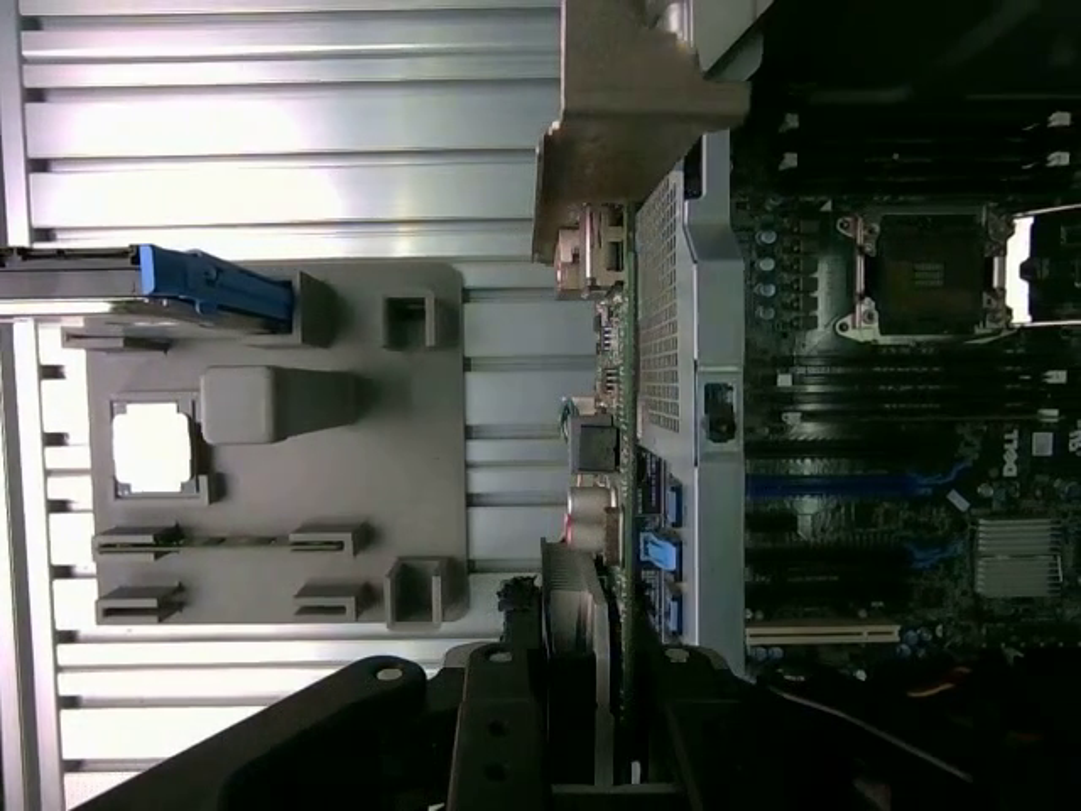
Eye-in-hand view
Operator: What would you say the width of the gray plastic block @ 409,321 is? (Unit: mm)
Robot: 31 millimeters.
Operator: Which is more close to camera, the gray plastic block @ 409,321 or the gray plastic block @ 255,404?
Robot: The gray plastic block @ 255,404.
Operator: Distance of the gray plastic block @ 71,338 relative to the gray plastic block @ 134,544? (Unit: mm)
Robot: 115 millimeters.
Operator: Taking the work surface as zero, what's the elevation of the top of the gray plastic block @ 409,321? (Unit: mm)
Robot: 44 millimeters.
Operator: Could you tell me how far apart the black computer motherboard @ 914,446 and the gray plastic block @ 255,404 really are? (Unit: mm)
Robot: 339 millimeters.
